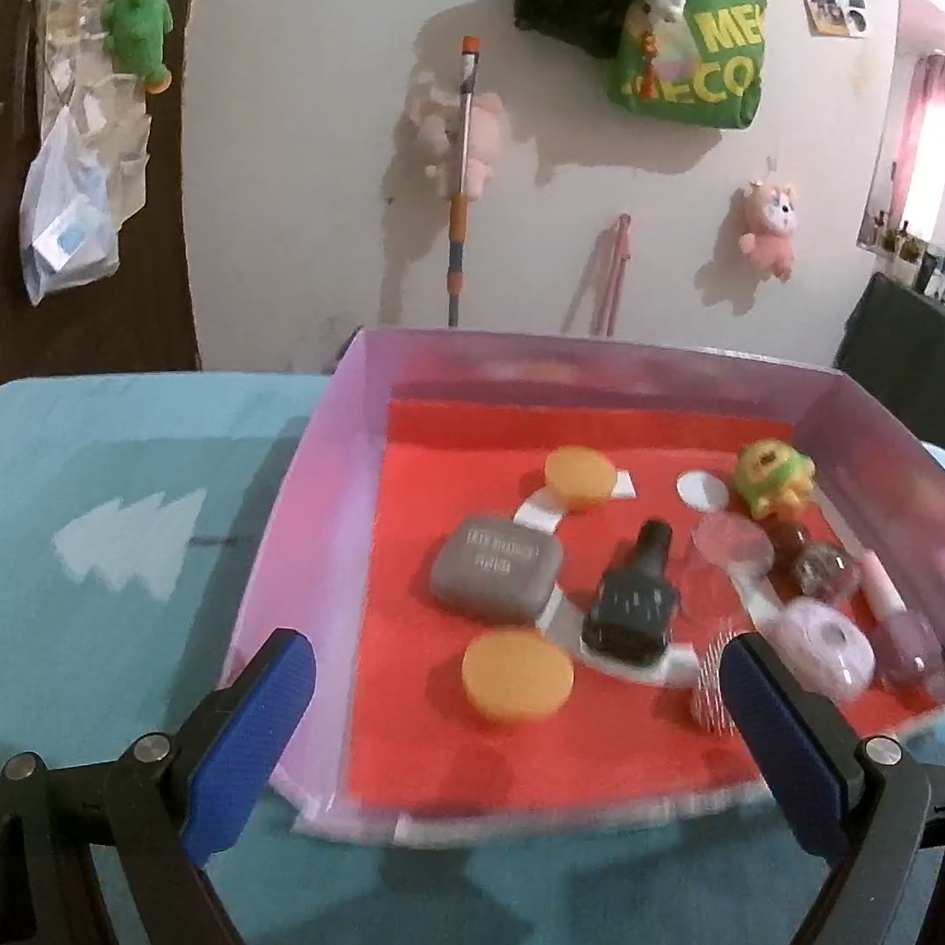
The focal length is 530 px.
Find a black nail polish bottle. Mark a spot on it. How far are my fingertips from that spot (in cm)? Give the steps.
Where the fingertips would meet: at (513, 628), depth ~ 13.1 cm
Black nail polish bottle: at (631, 599), depth ~ 19.7 cm
Forward = object depth - fingertip depth = 19.7 - 13.1 = 6.6 cm
Right of the fingertips ~ 4.5 cm
Down from the fingertips ~ 0.7 cm
Total distance = sqrt(forward**2 + right**2 + down**2) = sqrt(6.6**2 + 4.5**2 + 0.7**2) = 8.0 cm
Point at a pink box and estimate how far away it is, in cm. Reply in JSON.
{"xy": [300, 543], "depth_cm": 16.7}
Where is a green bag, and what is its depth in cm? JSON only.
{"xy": [692, 70], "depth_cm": 74.6}
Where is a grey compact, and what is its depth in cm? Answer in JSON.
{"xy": [495, 562], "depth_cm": 20.9}
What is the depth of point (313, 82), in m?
0.84
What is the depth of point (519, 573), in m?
0.21
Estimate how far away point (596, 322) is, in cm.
123.6
